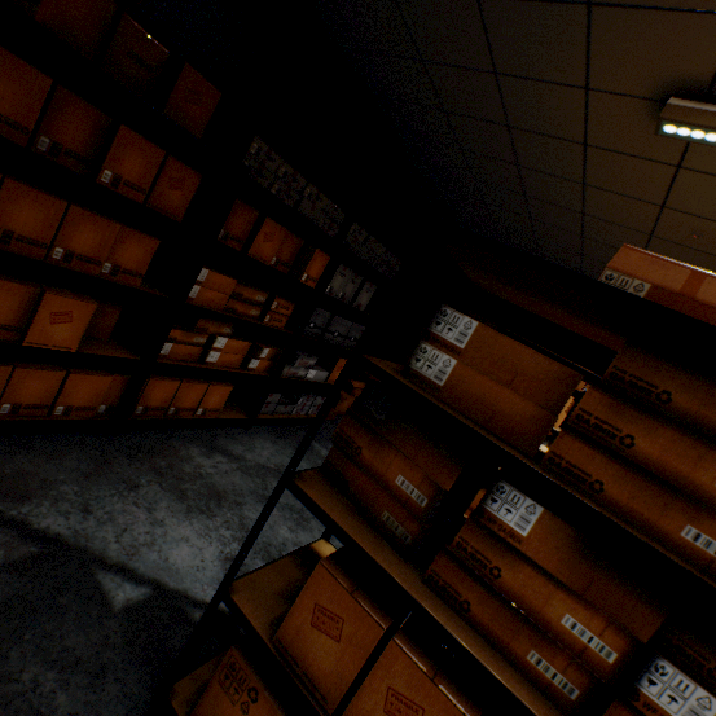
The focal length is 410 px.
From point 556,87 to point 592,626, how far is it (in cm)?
242

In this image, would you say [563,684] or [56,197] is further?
[56,197]

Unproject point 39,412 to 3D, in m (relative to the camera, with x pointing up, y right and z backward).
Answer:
(-0.29, -1.70, -2.13)

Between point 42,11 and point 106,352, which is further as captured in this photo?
point 106,352

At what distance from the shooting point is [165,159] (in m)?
2.00

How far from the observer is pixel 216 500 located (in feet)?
8.27

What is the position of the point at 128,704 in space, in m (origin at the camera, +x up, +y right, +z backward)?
(-1.12, -0.75, -1.34)

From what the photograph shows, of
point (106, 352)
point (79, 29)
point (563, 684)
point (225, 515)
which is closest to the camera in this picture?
point (563, 684)

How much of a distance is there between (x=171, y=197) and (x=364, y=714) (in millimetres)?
2262

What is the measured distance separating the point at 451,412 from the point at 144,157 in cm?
184

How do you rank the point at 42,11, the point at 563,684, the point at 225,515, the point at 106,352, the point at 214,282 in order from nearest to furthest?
the point at 563,684 → the point at 42,11 → the point at 106,352 → the point at 225,515 → the point at 214,282

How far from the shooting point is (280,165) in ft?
8.43

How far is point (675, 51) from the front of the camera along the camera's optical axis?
1668mm

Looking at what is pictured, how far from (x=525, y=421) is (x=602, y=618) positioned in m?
0.42

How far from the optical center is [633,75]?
1878mm

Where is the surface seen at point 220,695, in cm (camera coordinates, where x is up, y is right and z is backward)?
(-102, -42, -127)

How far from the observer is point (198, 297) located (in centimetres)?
257

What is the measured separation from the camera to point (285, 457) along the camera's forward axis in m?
3.53

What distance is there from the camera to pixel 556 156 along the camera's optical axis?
9.21 feet

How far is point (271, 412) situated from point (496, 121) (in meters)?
2.94

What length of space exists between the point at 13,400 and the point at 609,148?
3525mm

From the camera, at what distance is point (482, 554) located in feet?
3.41

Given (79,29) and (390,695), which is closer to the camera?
(390,695)
